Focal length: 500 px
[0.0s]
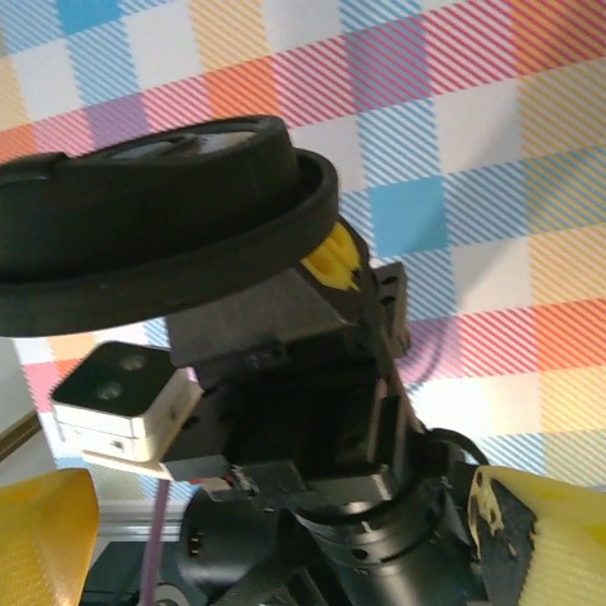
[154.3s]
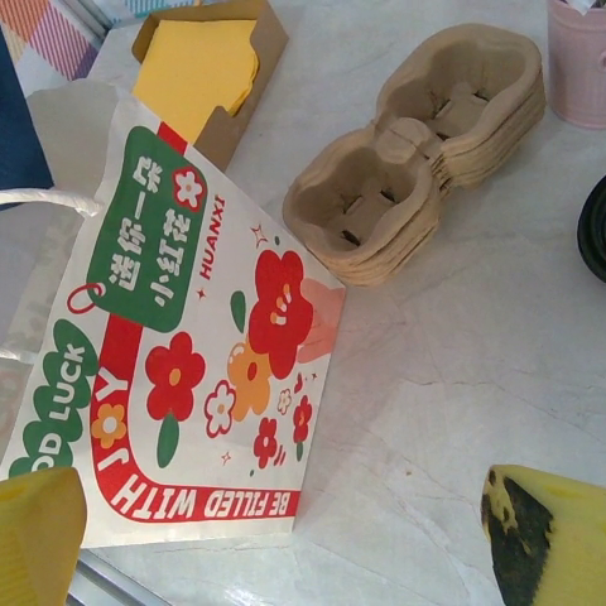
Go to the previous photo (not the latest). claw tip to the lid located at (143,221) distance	5.5 centimeters.
